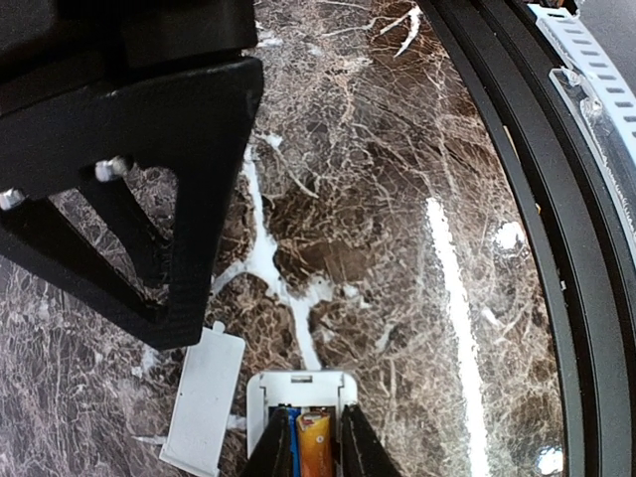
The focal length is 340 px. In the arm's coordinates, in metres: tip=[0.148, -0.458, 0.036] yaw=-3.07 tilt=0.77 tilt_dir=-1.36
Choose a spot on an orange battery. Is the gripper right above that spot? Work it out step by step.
Orange battery: pixel (312, 424)
Going straight down, the gripper lands at: (326, 408)
Offset right in the picture ≈ -0.002 m
Offset up in the picture ≈ -0.001 m
Picture right, in the arm's axes = (cos(yaw), sin(yaw)) = (cos(-3.07), sin(-3.07)) = (-0.997, -0.072)
Picture up, in the arm's axes = (-sin(yaw), cos(yaw)) = (0.072, -0.997)
Move = offset right × picture right + offset up × picture up = -0.002 × (-0.997, -0.072) + (-0.001) × (0.072, -0.997) = (0.002, 0.001) m
Goal = tip + move = (0.148, -0.458) + (0.002, 0.001) = (0.150, -0.457) m
Distance to move = √(0.002² + 0.001²) = 0.002 m
Lined up (within 0.02 m)? 0.002 < 0.02, so yes
